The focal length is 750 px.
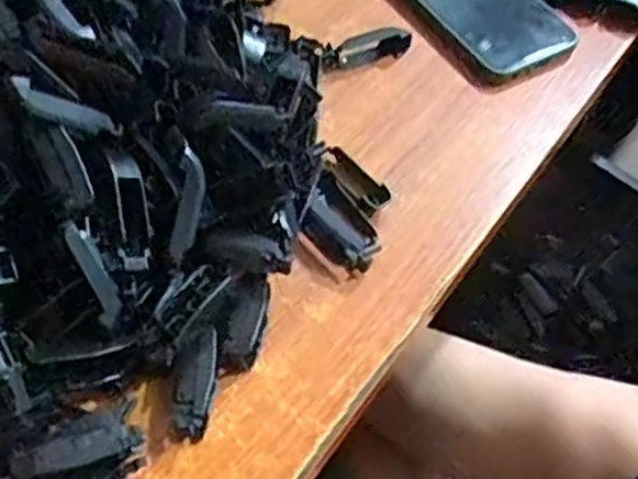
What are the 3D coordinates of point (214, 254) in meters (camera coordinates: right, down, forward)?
(-0.048, 0.007, 0.342)

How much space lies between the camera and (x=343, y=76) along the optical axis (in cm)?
46.3

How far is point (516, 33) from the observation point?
1.586 feet

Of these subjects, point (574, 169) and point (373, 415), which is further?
point (574, 169)

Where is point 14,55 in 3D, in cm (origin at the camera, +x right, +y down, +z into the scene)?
(-13.0, -7.9, 31.9)

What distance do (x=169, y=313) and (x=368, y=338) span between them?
9.6 cm

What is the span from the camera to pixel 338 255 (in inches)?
15.15

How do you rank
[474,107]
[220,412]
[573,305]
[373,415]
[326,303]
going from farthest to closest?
[573,305], [373,415], [474,107], [326,303], [220,412]

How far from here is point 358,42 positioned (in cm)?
47.1

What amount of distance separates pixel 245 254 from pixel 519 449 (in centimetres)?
23.4

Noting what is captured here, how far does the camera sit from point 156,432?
0.321 metres

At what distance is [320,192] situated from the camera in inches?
15.48

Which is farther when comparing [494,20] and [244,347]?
[494,20]

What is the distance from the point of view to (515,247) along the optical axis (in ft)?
2.663

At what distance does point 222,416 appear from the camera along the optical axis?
331 millimetres

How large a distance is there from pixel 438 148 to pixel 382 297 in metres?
0.110

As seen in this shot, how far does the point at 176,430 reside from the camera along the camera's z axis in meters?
0.323

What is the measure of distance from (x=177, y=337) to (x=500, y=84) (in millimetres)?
266

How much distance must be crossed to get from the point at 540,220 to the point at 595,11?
0.341 metres

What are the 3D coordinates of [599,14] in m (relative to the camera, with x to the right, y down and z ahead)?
(0.190, -0.152, 0.509)

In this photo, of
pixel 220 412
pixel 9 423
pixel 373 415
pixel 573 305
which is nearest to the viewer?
pixel 9 423

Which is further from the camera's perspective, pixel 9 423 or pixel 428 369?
pixel 428 369

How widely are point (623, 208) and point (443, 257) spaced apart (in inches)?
20.31
